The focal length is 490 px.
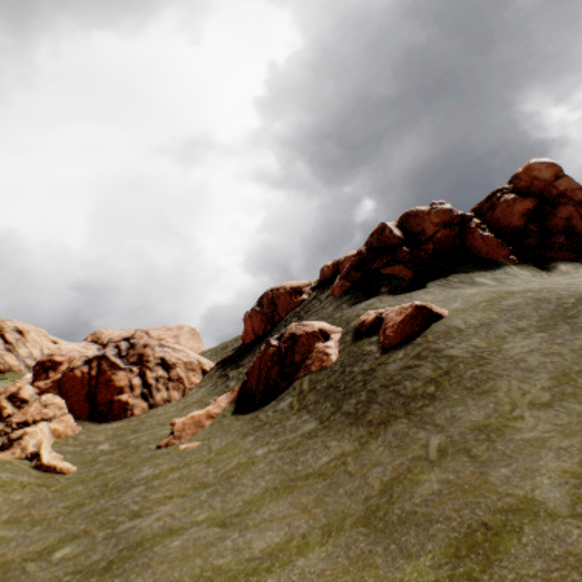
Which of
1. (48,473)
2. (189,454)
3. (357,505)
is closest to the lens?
(357,505)

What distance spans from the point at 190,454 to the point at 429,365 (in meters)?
10.9

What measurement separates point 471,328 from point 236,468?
9998 millimetres

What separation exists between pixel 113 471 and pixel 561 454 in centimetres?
1818

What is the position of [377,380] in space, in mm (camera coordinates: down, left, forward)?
(3285, -3286, 18549)

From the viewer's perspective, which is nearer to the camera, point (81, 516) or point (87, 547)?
point (87, 547)

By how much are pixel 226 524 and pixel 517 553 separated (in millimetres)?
7731

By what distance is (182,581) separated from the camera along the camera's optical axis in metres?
11.4

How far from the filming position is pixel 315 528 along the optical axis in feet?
40.0

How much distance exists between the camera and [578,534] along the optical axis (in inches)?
339

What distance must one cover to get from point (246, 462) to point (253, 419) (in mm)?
4563

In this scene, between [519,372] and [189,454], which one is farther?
[189,454]

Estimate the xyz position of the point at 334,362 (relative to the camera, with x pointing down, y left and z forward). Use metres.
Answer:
(3.19, -2.07, 22.87)

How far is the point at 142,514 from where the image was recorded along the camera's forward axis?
16.4 meters

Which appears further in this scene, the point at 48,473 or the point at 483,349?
the point at 48,473

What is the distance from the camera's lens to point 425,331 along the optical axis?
19.7 meters

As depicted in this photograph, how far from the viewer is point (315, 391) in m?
21.4

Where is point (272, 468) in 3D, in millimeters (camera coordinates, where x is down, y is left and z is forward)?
(5675, 520, 16601)

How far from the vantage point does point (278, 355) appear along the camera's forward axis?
84.6ft

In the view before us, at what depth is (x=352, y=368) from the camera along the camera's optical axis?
21.0m

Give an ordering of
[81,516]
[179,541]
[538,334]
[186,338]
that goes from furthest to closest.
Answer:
[186,338] → [81,516] → [538,334] → [179,541]

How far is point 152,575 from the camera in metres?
12.1

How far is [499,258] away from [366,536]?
22453 mm
